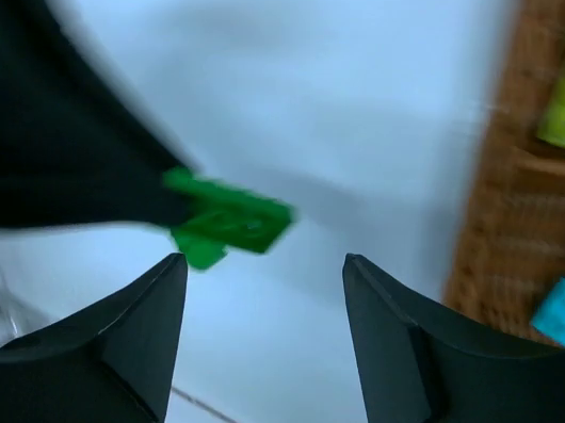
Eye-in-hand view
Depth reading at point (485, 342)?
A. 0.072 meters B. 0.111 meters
A.
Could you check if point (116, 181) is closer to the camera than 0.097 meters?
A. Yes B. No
B.
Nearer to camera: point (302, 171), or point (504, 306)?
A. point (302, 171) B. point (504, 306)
B.
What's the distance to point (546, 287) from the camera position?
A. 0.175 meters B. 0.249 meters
B.
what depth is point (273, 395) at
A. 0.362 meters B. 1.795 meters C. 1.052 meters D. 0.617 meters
A.
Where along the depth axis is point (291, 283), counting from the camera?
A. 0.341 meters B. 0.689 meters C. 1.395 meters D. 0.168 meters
A.
